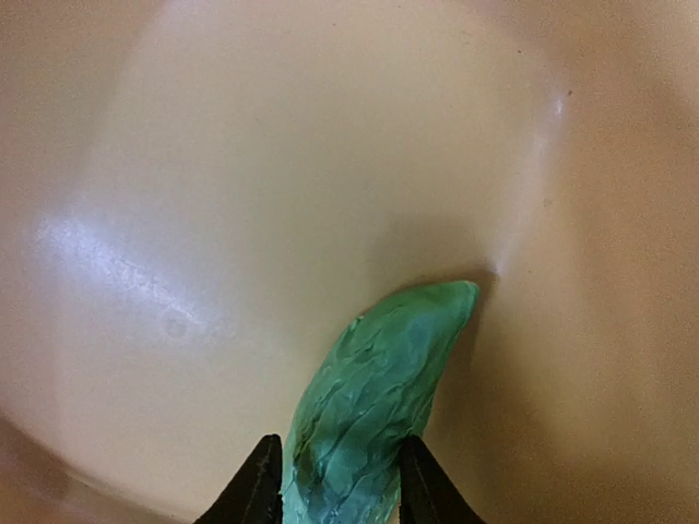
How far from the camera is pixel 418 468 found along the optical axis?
0.243 feet

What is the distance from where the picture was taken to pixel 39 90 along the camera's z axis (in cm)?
7.8

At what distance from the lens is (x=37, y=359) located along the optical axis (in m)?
0.108

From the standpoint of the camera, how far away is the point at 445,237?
0.108m

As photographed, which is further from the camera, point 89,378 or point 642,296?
point 89,378

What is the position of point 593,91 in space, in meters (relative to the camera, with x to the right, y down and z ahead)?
(0.070, -0.047, 0.079)

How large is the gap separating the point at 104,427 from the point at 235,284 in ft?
0.298

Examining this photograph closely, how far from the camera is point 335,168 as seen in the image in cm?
9.8

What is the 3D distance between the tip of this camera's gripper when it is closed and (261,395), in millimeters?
40

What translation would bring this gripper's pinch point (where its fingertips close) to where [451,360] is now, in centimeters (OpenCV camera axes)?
(3.8, -1.9, 2.6)

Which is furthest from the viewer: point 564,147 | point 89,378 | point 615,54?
point 89,378

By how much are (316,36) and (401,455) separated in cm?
11.2

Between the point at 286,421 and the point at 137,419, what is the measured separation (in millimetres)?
60

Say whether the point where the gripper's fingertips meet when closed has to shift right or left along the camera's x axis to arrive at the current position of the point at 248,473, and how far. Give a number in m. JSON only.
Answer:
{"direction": "left", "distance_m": 0.020}

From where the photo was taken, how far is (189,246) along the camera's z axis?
10.2 centimetres

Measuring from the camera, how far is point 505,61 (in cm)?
9.0

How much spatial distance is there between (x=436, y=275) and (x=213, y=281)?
6.7 centimetres

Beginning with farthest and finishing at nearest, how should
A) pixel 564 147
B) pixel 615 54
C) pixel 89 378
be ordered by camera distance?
pixel 89 378, pixel 564 147, pixel 615 54

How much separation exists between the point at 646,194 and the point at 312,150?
0.087 metres

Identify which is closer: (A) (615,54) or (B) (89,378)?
(A) (615,54)

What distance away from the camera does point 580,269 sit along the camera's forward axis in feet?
0.284

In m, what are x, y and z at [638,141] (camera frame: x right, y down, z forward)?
(0.075, -0.030, 0.069)

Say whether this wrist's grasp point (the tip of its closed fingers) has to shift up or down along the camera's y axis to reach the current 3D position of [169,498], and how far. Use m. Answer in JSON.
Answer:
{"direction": "down", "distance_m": 0.060}

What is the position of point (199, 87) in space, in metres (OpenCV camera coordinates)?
(-0.037, -0.046, 0.087)

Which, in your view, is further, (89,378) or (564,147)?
(89,378)

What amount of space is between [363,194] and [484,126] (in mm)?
41

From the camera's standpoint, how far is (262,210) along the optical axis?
0.100m
